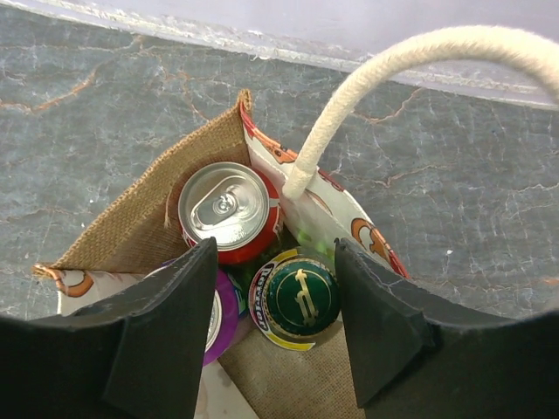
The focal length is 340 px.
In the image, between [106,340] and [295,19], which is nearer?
[106,340]

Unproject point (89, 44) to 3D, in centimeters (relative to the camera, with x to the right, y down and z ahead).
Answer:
(-20.9, -18.3, 37.1)

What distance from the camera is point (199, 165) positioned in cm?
19.9

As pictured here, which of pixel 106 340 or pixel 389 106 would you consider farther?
pixel 389 106

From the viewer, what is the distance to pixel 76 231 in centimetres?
31.9

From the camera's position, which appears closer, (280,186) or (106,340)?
(106,340)

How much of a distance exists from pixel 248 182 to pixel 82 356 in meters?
0.159

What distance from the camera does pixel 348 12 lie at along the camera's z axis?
294 millimetres

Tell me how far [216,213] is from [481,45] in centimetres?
15.1

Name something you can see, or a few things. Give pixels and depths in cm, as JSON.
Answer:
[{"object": "green-topped can", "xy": [301, 297], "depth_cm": 11.3}, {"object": "purple can", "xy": [220, 321], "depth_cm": 18.3}]

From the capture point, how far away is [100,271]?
0.187 metres

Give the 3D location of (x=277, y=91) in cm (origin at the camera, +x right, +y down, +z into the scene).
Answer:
(-0.2, -12.1, 34.6)

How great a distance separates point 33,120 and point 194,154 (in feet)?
0.896

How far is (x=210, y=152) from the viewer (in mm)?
194

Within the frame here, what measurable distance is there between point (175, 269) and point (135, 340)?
4.2 cm

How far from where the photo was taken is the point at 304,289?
114 mm

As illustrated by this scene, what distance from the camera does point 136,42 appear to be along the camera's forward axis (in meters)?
0.369

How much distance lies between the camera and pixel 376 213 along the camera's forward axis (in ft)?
1.019
